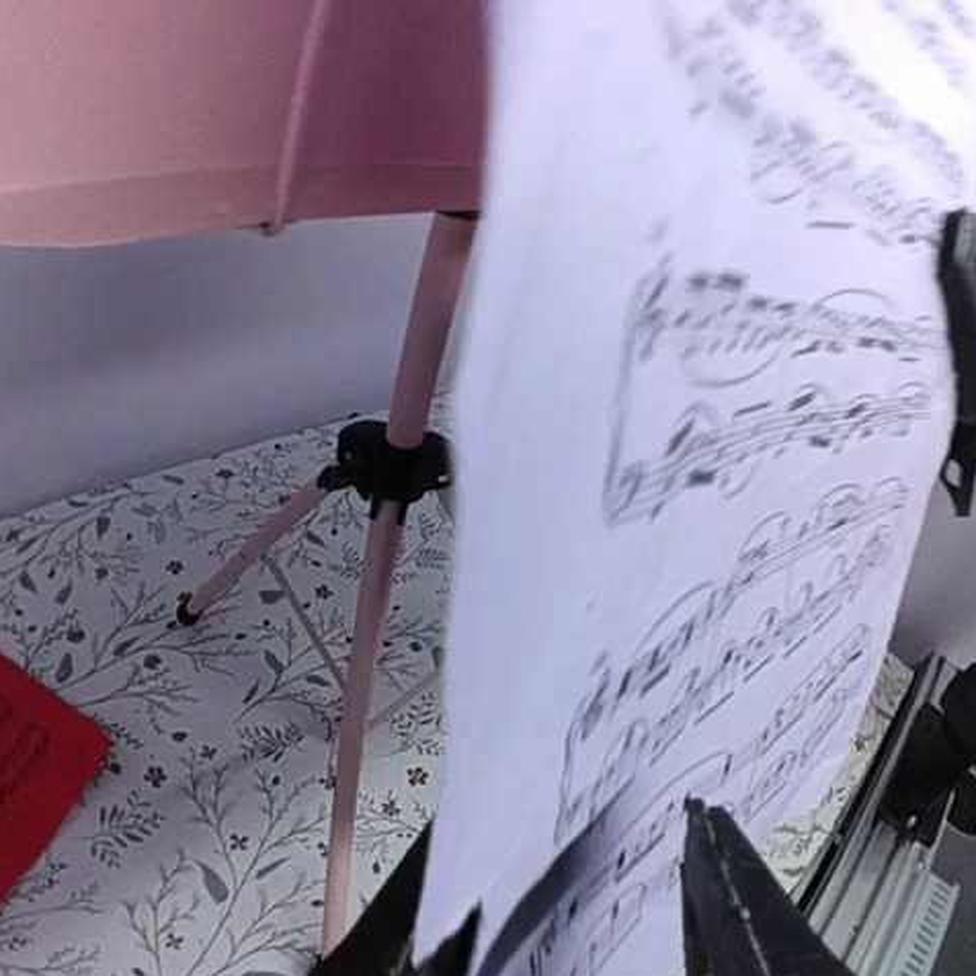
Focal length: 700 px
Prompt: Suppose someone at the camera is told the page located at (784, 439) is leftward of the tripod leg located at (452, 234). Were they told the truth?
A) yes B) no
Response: B

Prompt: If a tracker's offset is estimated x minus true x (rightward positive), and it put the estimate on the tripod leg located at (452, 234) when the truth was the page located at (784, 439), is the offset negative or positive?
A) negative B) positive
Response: A

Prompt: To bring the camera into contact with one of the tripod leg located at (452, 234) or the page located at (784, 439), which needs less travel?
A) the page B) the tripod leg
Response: A

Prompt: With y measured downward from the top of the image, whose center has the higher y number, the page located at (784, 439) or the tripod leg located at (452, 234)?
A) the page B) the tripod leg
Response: A

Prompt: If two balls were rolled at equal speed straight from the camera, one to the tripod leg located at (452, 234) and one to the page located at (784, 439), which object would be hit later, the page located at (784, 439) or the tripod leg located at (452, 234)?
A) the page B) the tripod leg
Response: B

